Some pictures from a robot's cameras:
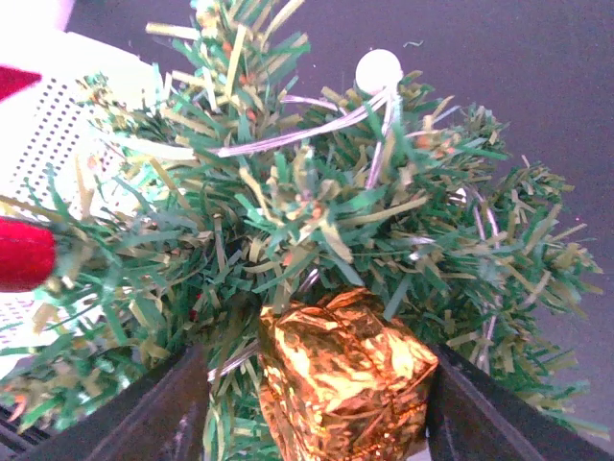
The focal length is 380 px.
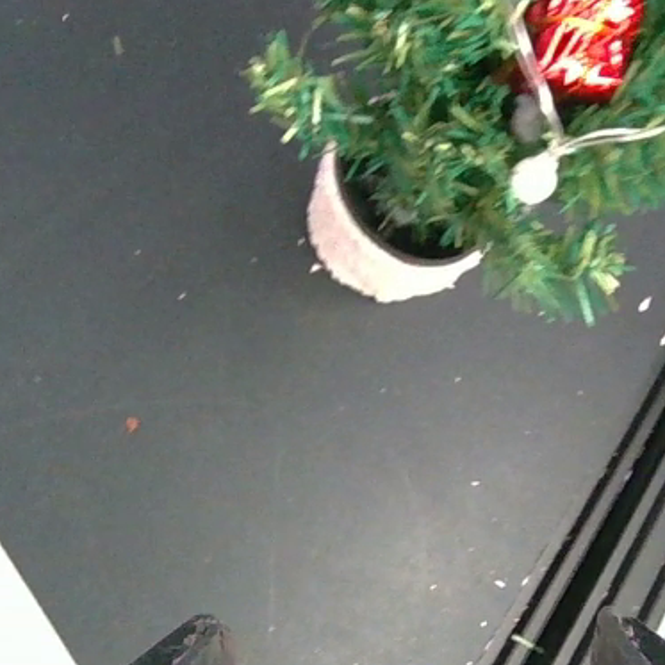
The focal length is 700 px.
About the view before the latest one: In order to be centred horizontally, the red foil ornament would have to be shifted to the right.
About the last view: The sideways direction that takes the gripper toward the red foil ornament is right.
